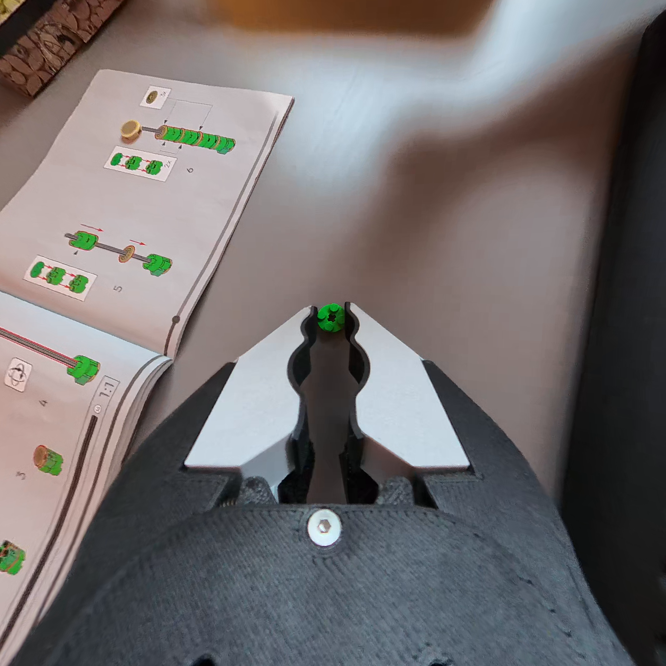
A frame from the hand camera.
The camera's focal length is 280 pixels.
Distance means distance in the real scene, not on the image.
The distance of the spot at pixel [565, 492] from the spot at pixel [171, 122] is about 321 millimeters.
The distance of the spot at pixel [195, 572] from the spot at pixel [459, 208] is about 186 millimeters.
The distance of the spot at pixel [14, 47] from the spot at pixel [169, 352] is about 276 millimeters.
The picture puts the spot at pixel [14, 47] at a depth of 212 millimeters.
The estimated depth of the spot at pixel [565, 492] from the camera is 115 millimeters.
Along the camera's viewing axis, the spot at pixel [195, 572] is 45 millimeters out.
